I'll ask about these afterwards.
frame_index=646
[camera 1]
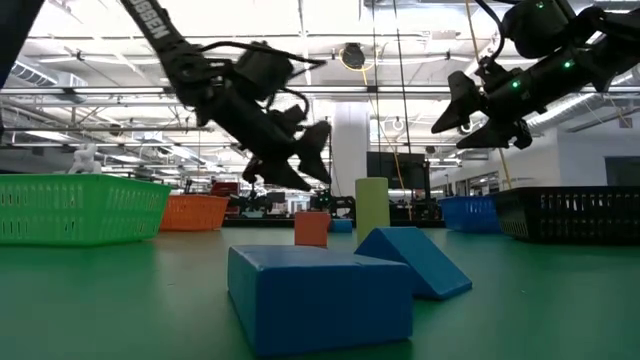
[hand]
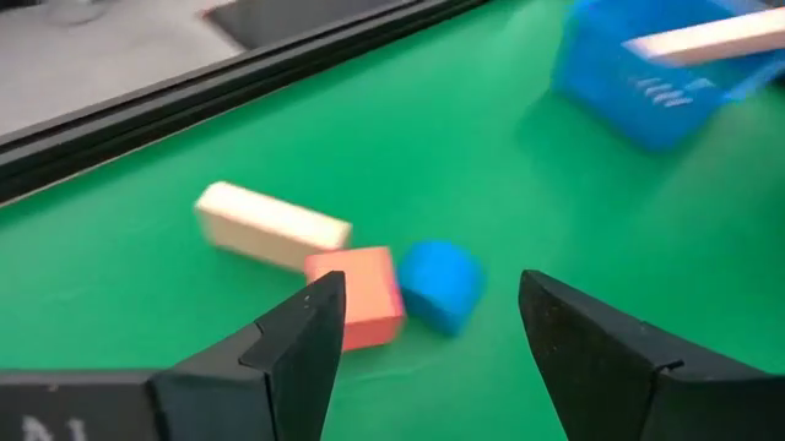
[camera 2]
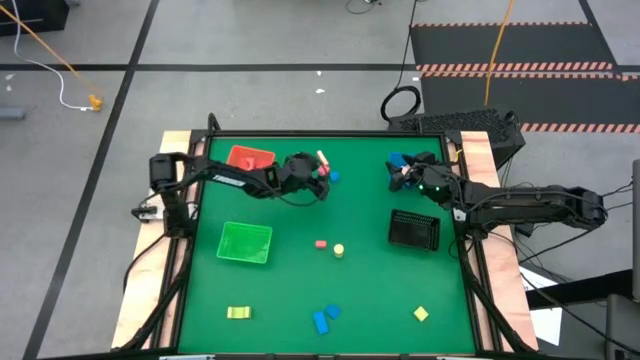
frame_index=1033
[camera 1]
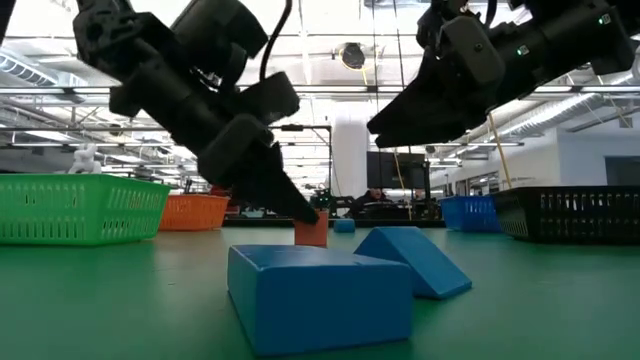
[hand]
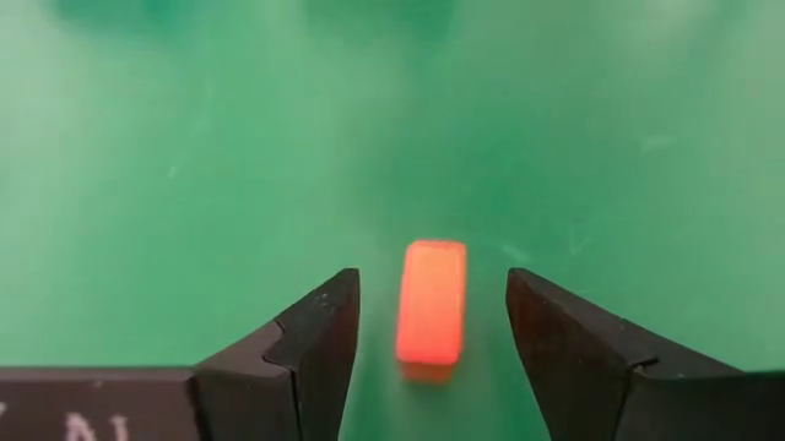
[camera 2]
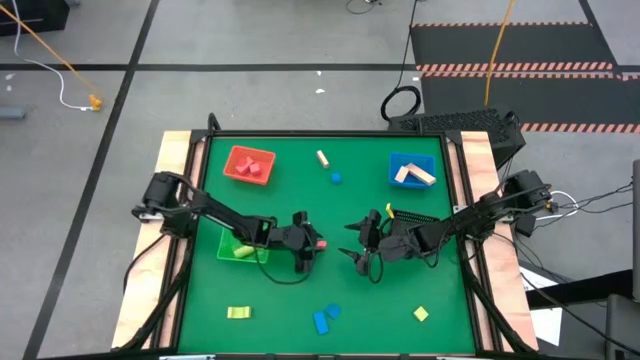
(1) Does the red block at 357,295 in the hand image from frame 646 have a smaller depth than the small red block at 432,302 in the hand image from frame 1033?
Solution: no
